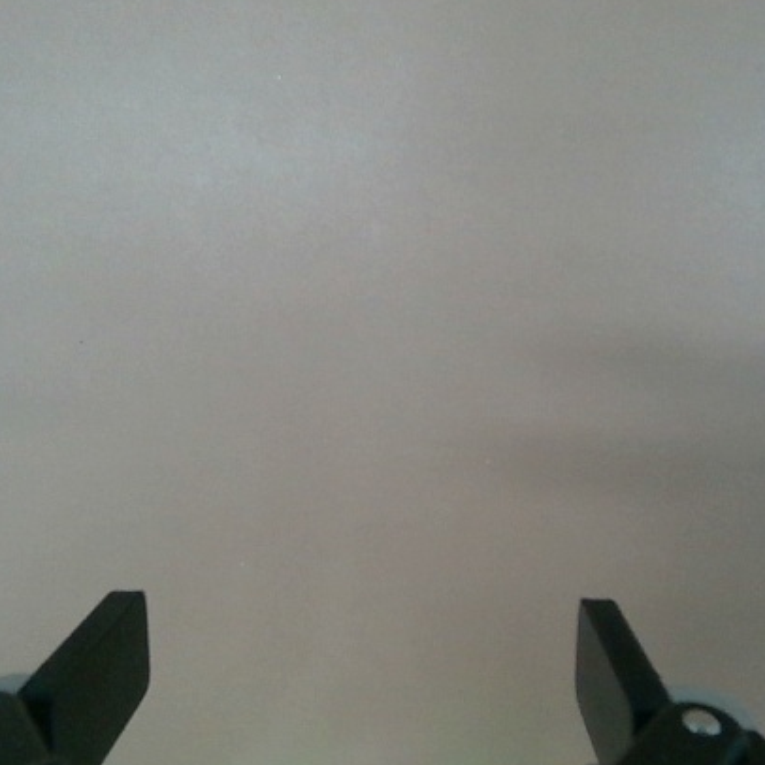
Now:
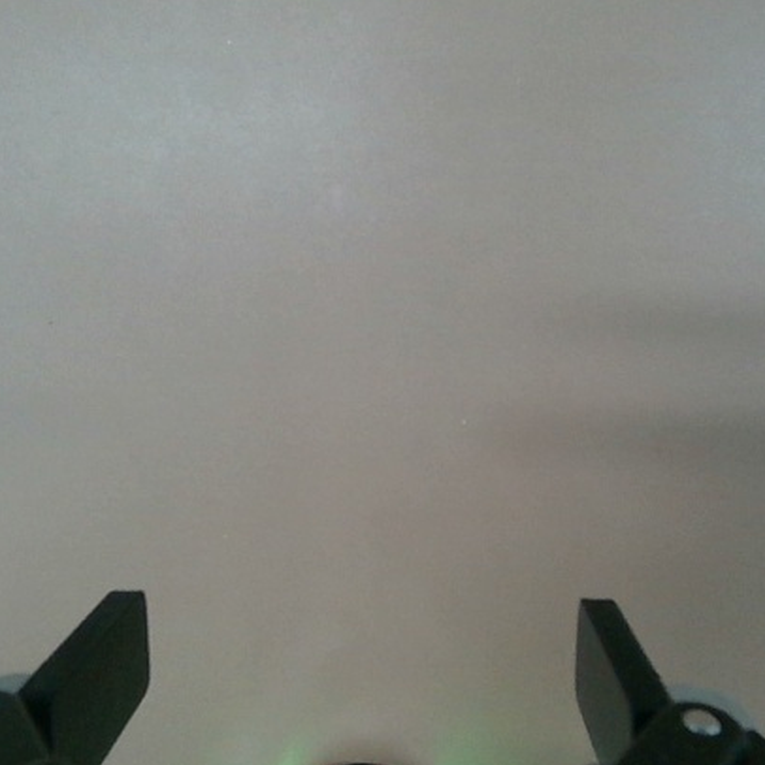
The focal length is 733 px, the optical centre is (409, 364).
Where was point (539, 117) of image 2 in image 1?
[577, 169]
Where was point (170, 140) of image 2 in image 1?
[213, 168]
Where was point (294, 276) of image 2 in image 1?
[327, 308]
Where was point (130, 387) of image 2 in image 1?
[155, 408]
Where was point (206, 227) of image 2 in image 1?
[243, 254]
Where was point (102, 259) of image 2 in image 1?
[137, 280]
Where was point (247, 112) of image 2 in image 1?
[292, 145]
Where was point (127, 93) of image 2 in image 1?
[174, 120]
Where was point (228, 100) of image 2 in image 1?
[274, 133]
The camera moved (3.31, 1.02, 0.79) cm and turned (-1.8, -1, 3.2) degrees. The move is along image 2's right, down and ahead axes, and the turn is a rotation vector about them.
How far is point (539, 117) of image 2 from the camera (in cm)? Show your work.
In image 1: (577, 169)
Lens distortion: small
With the camera's turn undone = (577, 169) rotated by (1.8, 1, -3.2) degrees = (580, 134)
Disparity in x = 580 − 539 = 41 px
Pixels from centre = 580 − 409 = 171 px
Depth = (focal length × move right − pixels from centre × move ahead) ÷ disparity = (733 × 3.31 − 171 × 0.79) ÷ 41 = (2426.23 − 135.09) ÷ 41 = 2291.14 ÷ 41 = 55.9 cm
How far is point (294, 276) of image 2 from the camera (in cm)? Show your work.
In image 1: (327, 308)
Lens distortion: small
With the camera's turn undone = (327, 308) rotated by (1.8, 1, -3.2) degrees = (336, 289)
Disparity in x = 336 − 294 = 42 px
Pixels from centre = 336 − 409 = -73 px
Depth = (focal length × move right − pixels from centre × move ahead) ÷ disparity = (733 × 3.31 − (-73) × 0.79) ÷ 42 = (2426.23 − (-57.67)) ÷ 42 = 2483.9 ÷ 42 = 59.1 cm
